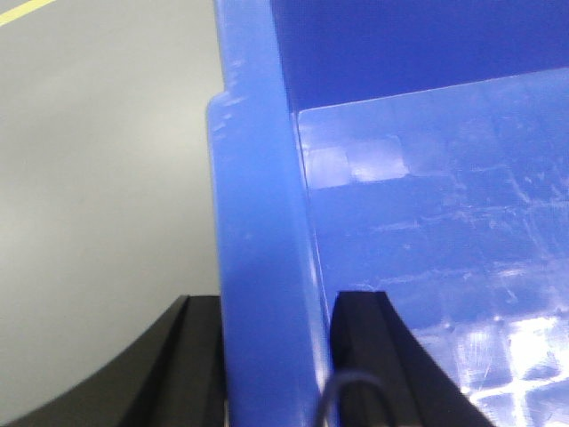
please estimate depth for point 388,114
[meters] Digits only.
0.300
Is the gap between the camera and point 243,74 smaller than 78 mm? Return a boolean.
false
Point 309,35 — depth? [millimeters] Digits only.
222
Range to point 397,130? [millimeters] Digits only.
295
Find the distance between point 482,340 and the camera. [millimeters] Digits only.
240
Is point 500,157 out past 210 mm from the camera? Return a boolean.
true
